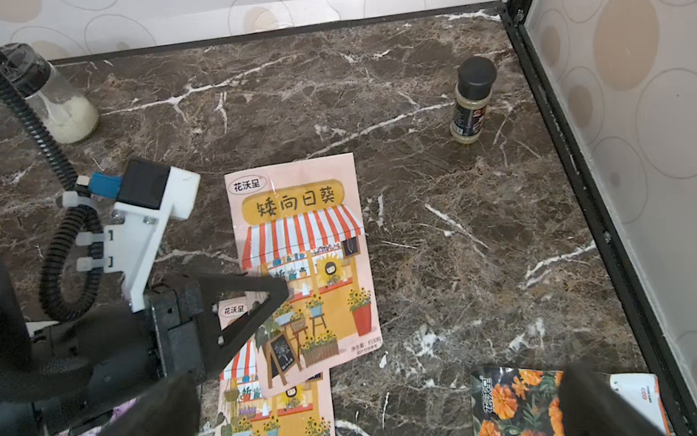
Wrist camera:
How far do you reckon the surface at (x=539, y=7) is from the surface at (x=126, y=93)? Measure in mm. 645
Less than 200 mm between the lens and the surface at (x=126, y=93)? No
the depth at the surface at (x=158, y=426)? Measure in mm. 88
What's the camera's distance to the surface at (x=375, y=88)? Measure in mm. 517
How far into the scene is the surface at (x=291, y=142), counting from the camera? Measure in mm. 497
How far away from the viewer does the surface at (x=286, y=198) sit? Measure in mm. 323
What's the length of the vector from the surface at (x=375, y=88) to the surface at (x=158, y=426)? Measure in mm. 485
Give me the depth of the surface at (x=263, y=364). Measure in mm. 325
